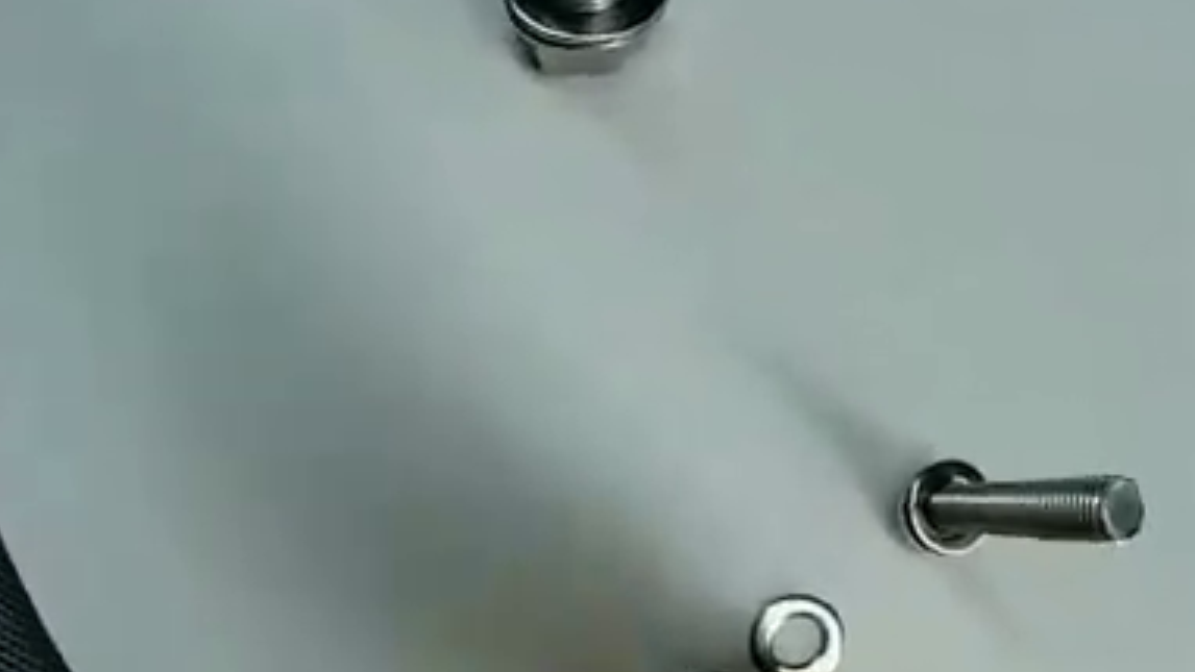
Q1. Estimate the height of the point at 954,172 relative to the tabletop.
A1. Its height is 0.0 cm.

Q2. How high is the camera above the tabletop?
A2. It's 12.8 cm up.

